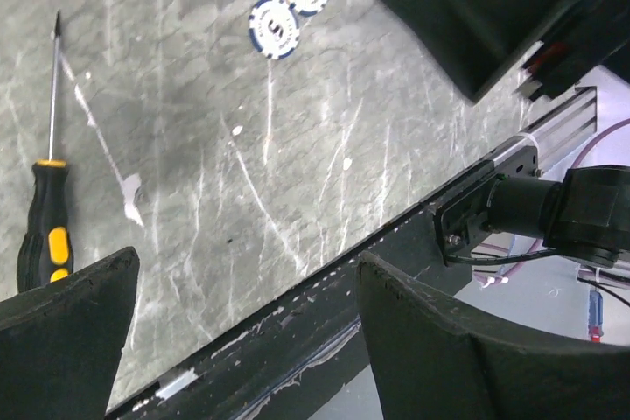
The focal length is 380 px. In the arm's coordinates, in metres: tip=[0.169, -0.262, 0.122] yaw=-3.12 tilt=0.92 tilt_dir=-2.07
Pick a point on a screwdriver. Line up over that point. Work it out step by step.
Screwdriver: pixel (48, 227)
Going straight down, the gripper lands at: (158, 220)
Gap right in the image ≈ -0.063 m
Gap up in the image ≈ 0.003 m
Image right, in the arm's axes = (cos(yaw), sin(yaw)) = (cos(-3.12), sin(-3.12)) = (-1.000, -0.022)
Image up, in the arm's axes = (-sin(yaw), cos(yaw)) = (0.022, -1.000)
Move = gap right × image right + gap up × image up = -0.063 × (-1.000, -0.022) + 0.003 × (0.022, -1.000) = (0.063, -0.002) m
Goal = tip + move = (0.169, -0.262) + (0.063, -0.002) = (0.232, -0.264) m
Distance to move = √(0.063² + (-0.002)²) = 0.063 m
Lined up before the move (within 0.02 m)? 0.063 ≥ 0.02, so no
